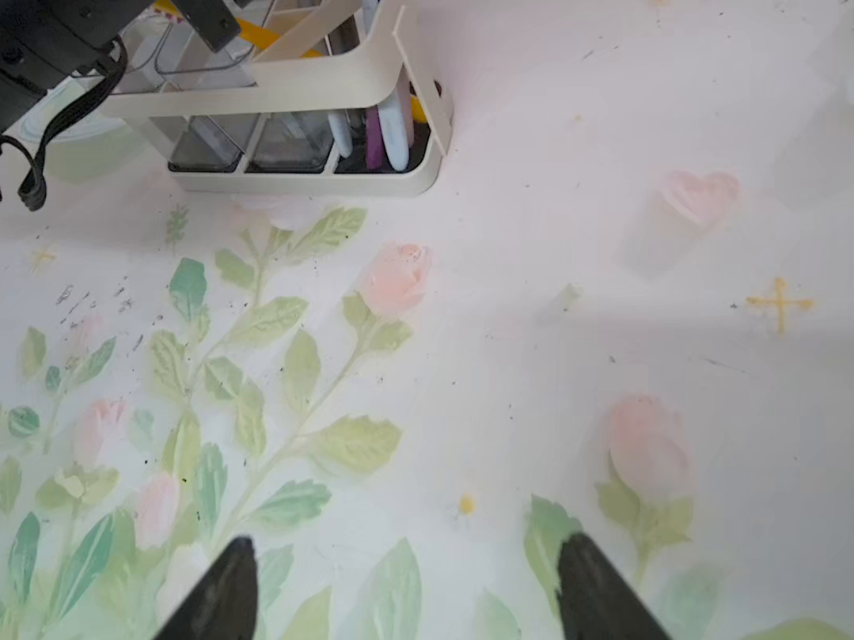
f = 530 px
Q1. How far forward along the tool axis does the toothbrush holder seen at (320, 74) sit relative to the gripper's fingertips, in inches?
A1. 8.8 in more.

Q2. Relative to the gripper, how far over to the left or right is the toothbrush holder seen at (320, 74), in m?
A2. For the toothbrush holder seen at (320, 74): 0.048 m to the left.

